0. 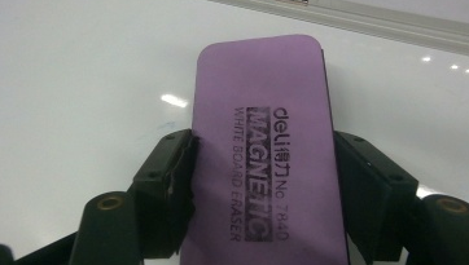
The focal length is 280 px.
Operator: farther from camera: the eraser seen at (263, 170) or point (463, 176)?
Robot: point (463, 176)
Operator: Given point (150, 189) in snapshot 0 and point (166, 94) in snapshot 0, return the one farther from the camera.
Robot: point (166, 94) in snapshot 0
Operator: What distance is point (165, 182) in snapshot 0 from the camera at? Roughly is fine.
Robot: 7 cm
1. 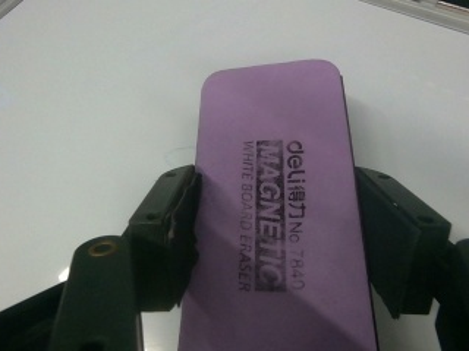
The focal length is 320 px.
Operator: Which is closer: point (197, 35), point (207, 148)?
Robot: point (207, 148)
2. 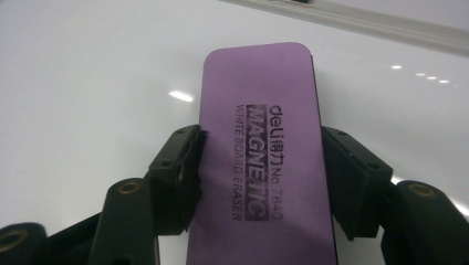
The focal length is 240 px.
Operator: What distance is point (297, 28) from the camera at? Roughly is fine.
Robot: 15 cm
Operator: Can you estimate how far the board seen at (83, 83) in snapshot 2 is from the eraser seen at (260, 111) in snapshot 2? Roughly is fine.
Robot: 13 cm
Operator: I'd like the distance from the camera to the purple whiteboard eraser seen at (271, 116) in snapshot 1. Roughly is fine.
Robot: 9 cm
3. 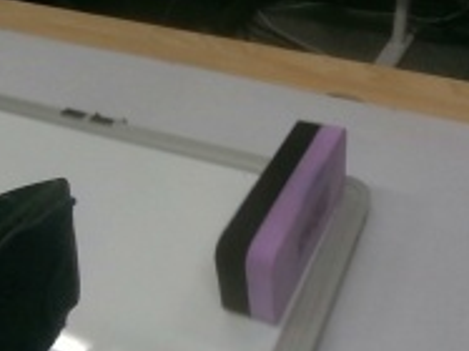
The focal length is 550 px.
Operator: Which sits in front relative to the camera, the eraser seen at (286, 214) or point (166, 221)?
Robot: the eraser seen at (286, 214)
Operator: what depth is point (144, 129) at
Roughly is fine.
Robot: 39 cm
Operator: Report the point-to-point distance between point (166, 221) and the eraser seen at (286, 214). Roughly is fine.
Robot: 10 cm
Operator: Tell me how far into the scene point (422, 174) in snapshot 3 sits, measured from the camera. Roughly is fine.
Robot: 35 cm
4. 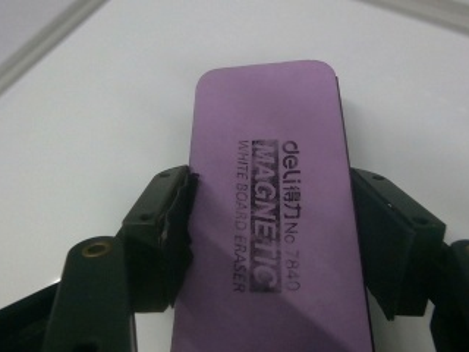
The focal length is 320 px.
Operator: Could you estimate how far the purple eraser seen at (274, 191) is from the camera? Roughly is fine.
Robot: 9 cm
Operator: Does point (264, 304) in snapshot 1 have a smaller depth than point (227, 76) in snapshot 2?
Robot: yep
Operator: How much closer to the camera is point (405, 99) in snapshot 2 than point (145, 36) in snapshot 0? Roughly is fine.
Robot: 4 cm
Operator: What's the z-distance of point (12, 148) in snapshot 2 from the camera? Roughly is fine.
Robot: 15 cm
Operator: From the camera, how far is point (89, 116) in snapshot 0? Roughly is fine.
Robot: 15 cm
